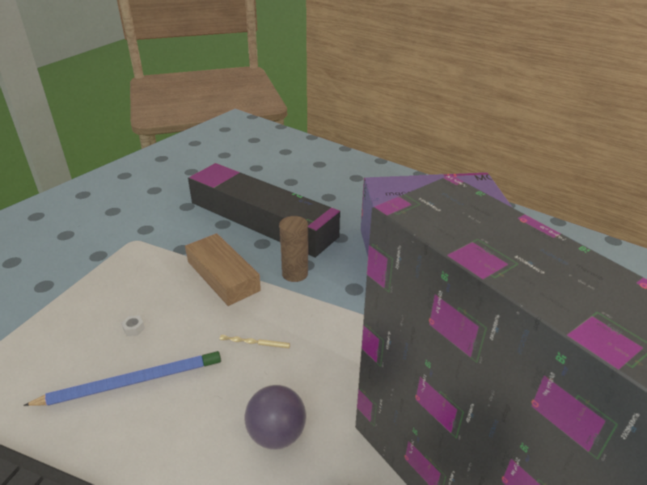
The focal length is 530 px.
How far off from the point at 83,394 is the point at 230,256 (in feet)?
0.574

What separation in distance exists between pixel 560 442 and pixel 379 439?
15.7cm

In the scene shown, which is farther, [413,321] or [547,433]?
[413,321]

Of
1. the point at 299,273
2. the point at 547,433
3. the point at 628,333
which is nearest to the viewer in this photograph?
the point at 628,333

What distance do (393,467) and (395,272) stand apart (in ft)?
0.520

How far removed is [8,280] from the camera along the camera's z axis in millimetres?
514

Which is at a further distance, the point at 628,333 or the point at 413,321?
the point at 413,321

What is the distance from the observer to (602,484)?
0.211m

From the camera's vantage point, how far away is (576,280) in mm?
225

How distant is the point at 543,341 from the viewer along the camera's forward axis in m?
0.209

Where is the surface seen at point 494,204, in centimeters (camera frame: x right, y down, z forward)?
(8.8, -1.9, 27.3)

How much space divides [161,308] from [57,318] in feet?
0.295

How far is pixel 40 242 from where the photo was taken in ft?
1.847

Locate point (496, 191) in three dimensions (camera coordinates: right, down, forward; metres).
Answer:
(0.171, -0.050, 0.525)

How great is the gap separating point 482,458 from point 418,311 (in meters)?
0.082

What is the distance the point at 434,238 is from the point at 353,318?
237 millimetres

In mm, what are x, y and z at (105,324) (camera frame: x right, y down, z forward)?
(-191, 72, 465)

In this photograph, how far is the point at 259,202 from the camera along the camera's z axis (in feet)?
1.854

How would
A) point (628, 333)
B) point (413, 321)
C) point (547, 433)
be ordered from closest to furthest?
point (628, 333)
point (547, 433)
point (413, 321)

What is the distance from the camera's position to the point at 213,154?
0.729 m

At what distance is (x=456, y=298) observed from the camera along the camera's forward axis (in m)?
0.243

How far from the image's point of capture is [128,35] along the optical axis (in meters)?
1.643

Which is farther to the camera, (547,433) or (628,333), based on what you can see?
(547,433)
